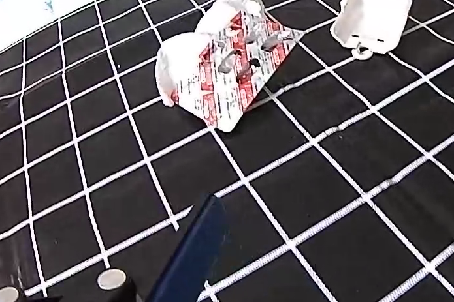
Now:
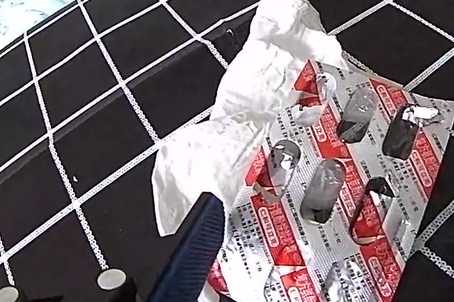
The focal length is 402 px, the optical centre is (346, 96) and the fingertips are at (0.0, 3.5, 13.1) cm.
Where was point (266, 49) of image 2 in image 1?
[224, 5]
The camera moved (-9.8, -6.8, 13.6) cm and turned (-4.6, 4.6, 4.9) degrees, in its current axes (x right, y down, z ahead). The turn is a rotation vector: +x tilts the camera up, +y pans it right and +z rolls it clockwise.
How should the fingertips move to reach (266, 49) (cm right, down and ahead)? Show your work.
Match in image 1: (224, 5)
Lens distortion: too large to triangulate
Depth by eye ≈ 15.5 cm
Right of the camera = (x - centre x) · depth / focal length = (266 - 346) · 15.5 / 402 = -3.1 cm
Down from the camera = (y - centre y) · depth / focal length = (49 - 96) · 15.5 / 402 = -1.8 cm
Offset = (right, down, depth) - fingertips = (-3.1, -1.8, 15.5) - (0.0, 3.5, 13.1) = (-3.1, -5.3, 2.4) cm
Between the fingers? no
